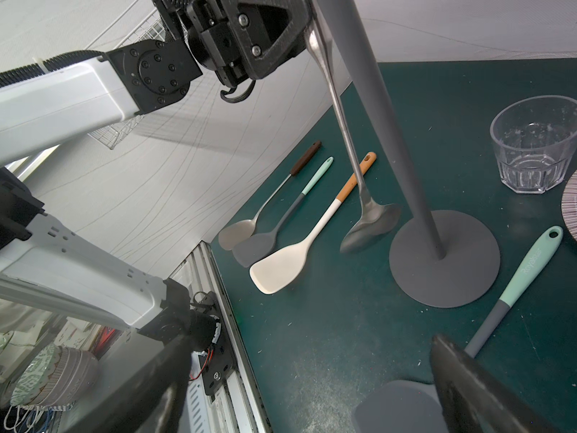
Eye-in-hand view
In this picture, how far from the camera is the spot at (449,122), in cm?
roughly 45.0 cm
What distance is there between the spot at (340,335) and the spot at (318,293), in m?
roughly 0.078 m
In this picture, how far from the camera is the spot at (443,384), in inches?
roughly 3.3 in
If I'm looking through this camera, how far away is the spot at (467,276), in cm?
roughly 30.1 cm
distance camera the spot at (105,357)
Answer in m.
roughly 0.735 m
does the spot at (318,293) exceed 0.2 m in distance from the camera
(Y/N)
Y
